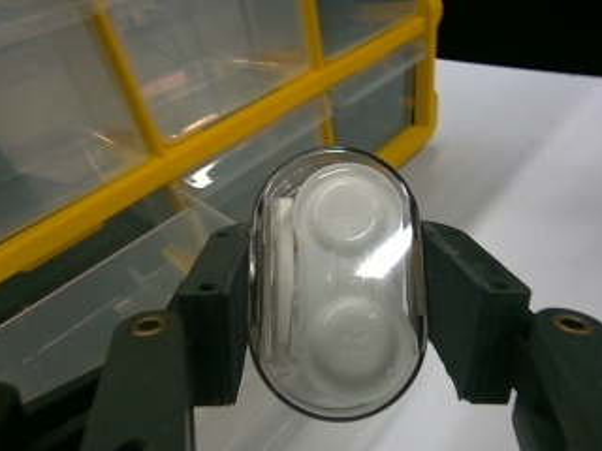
Q: distance camera the spot at [429, 143]
Give it in mm. Answer in a sentence.
A: From the lens, the spot at [429, 143] is about 392 millimetres away.
Q: distance camera the spot at [416, 252]
Give it in mm. Answer in a sentence.
A: From the lens, the spot at [416, 252] is about 85 millimetres away.
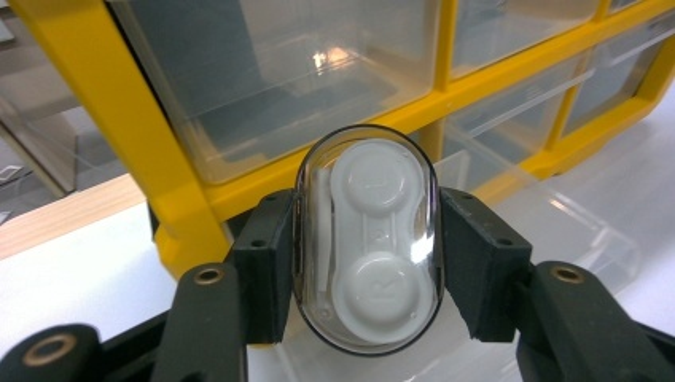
Q: distance camera the wooden strip at pixel [56, 215]
Give it in mm. Answer in a sentence.
A: From the lens, the wooden strip at pixel [56, 215] is about 306 millimetres away.
Q: distance camera the spot at [129, 164]
Give it in mm. Answer in a sentence.
A: From the lens, the spot at [129, 164] is about 102 millimetres away.
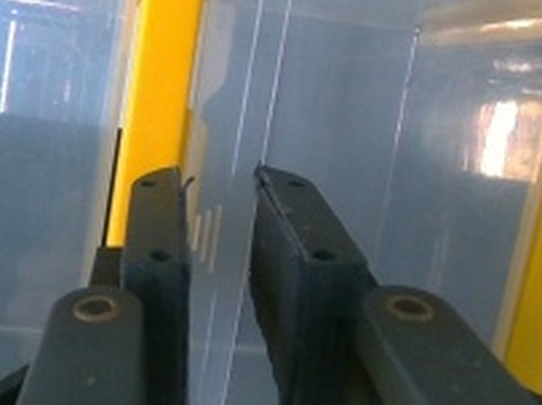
Q: distance camera the spot at [321, 345]
Give it in mm. Answer in a sentence.
A: From the lens, the spot at [321, 345] is about 78 millimetres away.
Q: distance camera the spot at [249, 89]
Give it in mm. Answer in a sentence.
A: From the lens, the spot at [249, 89] is about 93 millimetres away.
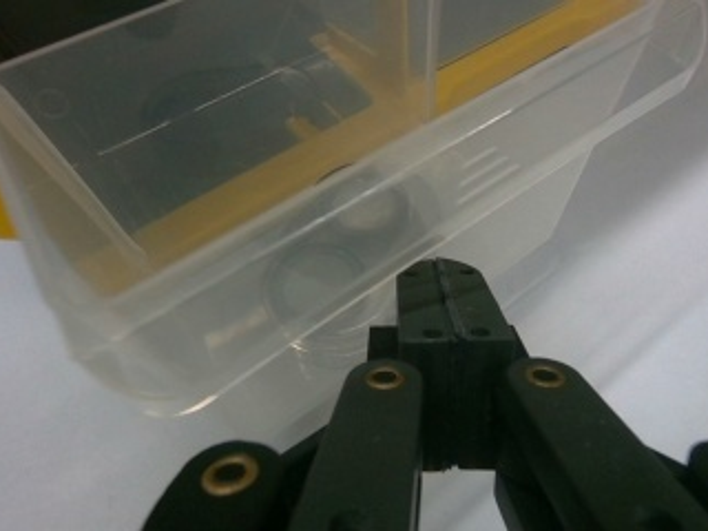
Q: distance camera the spot at [547, 412]
Give it in mm. Answer in a sentence.
A: From the lens, the spot at [547, 412] is about 61 millimetres away.
Q: distance camera the spot at [246, 392]
Give it in mm. Answer in a sentence.
A: From the lens, the spot at [246, 392] is about 142 millimetres away.
